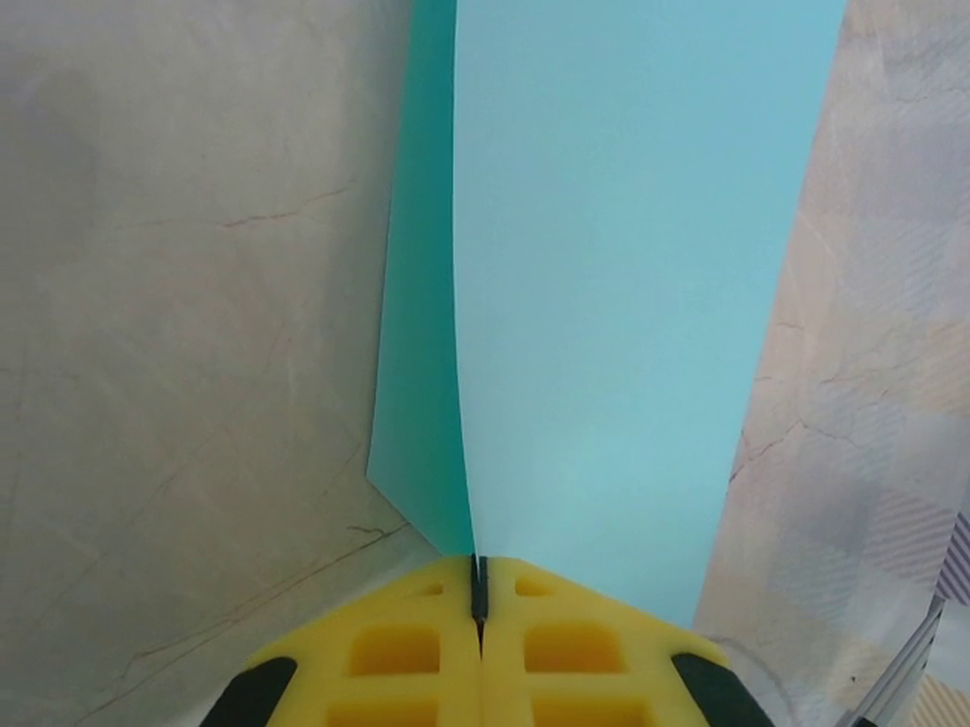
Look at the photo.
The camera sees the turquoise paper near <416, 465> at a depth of 98 mm.
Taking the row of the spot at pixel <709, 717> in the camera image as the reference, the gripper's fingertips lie above it.
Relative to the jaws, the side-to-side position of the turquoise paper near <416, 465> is 11 mm left.
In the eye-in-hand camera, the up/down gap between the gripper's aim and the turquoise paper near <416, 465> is 14 mm up.
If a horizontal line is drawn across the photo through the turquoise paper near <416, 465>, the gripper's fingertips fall below it.
